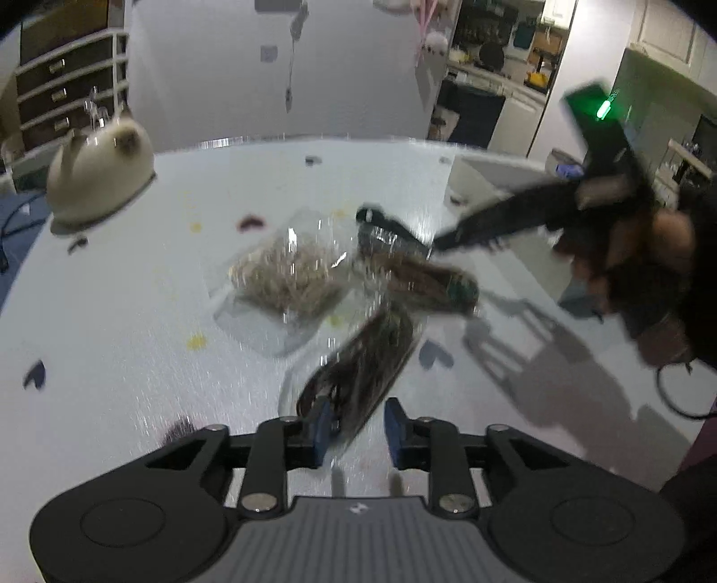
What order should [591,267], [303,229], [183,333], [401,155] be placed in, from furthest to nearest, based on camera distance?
[401,155]
[303,229]
[183,333]
[591,267]

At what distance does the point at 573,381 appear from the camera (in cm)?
26.3

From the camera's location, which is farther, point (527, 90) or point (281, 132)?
point (527, 90)

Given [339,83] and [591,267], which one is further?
[339,83]

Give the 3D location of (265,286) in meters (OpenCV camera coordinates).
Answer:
(-0.071, -0.032, 0.249)

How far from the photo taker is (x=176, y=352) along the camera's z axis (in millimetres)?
221

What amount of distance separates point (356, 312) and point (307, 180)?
0.25 metres

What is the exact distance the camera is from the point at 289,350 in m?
0.24

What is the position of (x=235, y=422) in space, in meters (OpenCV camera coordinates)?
(-0.077, 0.060, 0.196)

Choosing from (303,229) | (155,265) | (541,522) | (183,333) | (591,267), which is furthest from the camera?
(303,229)

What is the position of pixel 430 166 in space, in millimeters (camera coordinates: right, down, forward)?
(126, -280, 524)

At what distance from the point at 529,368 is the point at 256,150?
49.8cm

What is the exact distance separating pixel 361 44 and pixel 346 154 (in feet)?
2.53

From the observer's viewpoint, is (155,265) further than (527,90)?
No

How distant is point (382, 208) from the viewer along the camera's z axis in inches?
15.50

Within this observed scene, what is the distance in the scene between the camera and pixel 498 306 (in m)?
0.31

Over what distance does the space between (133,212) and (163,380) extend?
0.843 ft

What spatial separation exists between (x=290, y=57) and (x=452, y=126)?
0.77 metres

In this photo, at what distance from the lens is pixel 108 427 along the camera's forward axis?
173 mm

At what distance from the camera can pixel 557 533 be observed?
4.5cm

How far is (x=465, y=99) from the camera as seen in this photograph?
1.16 metres

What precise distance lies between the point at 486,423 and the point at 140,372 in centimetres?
25.5

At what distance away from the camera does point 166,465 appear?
0.243ft
